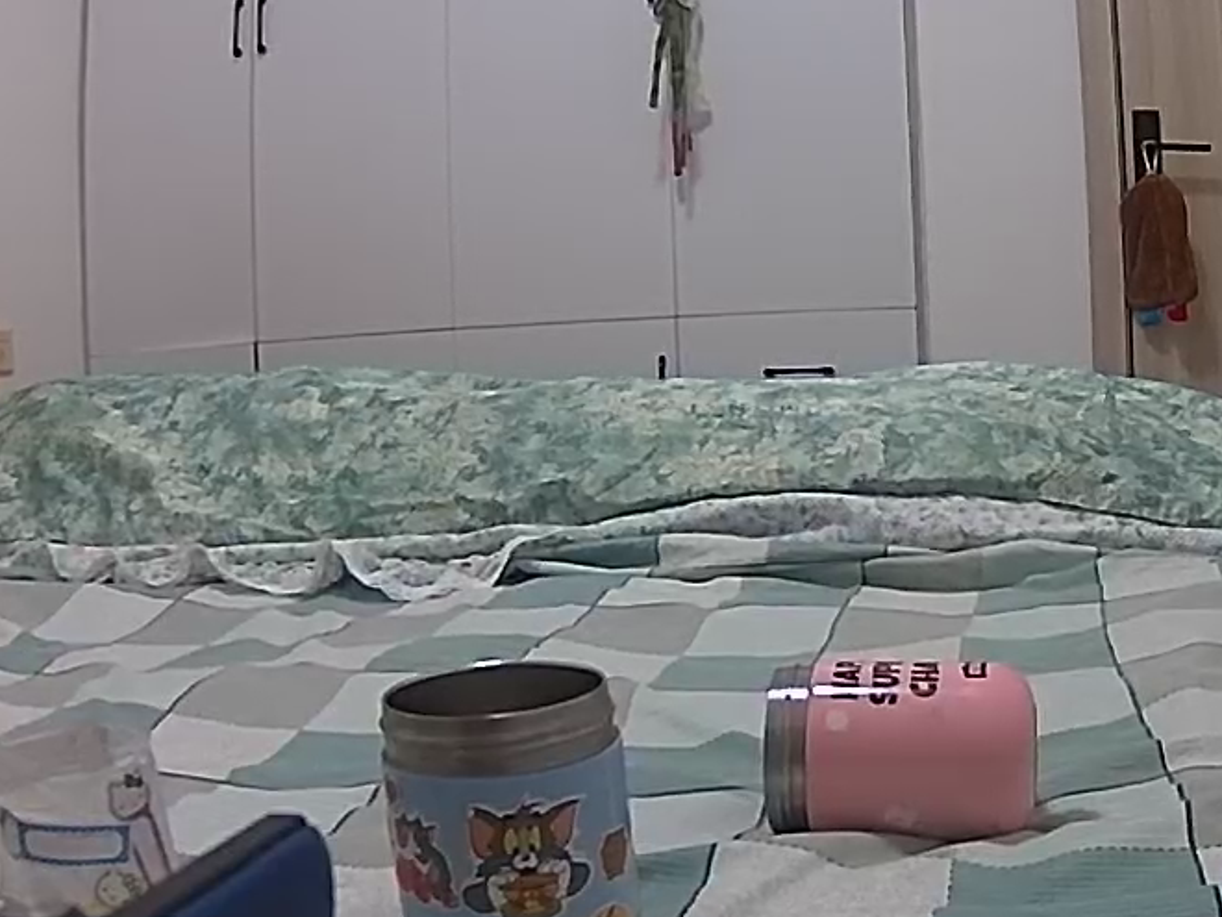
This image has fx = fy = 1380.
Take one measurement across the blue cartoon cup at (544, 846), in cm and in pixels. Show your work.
Real size ≈ 7.7 cm
Endpoints: (392, 864), (630, 837)
Size in pixels = √((630 − 392)² + (864 − 837)²) = 240 px
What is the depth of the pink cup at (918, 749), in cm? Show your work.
Real size ≈ 11.7 cm
Endpoints: (763, 742), (1038, 755)
Size in pixels = √((1038 − 763)² + (755 − 742)²) = 275 px
Depth = focal length × real size ÷ size in pixels = 1380 × 11.7 ÷ 275 = 58.7 cm
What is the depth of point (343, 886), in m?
0.52
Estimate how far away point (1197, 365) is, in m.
2.33
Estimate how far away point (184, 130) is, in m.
2.53
